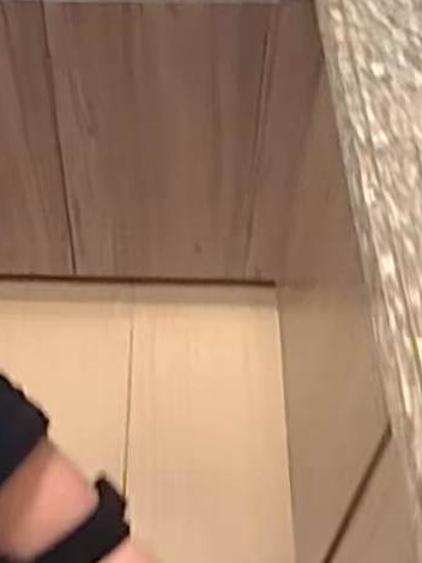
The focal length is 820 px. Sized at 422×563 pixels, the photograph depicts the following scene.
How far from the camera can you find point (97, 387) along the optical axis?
1.479 meters

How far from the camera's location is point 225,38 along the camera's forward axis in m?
1.042

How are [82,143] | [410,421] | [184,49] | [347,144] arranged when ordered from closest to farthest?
[410,421], [347,144], [184,49], [82,143]

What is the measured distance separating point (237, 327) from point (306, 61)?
55.5cm

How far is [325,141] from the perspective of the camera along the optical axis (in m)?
1.162

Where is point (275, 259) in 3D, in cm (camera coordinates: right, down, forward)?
(10.5, -3.9, 139.4)

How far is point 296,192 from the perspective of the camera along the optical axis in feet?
4.087

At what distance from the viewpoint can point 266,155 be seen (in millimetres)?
1200

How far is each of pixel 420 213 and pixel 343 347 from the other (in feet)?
2.292

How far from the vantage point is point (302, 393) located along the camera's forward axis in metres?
1.421

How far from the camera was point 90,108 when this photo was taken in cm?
113.8

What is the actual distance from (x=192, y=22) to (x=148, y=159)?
0.262m

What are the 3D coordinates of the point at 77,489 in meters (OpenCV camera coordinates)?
(-0.065, 0.099, 0.413)

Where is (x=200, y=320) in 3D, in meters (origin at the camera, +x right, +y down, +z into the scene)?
(-0.020, 0.066, 1.500)

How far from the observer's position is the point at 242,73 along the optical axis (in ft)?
3.573

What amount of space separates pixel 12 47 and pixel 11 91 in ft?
0.256

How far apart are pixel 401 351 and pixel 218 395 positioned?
85.7 cm

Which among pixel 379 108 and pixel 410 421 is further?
pixel 379 108

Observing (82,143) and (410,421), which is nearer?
(410,421)

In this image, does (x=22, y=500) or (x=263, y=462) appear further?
(x=263, y=462)

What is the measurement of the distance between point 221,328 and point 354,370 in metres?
0.238

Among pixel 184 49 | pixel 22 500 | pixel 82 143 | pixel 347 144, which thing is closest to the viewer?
pixel 22 500

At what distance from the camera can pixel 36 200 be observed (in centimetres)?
131.1
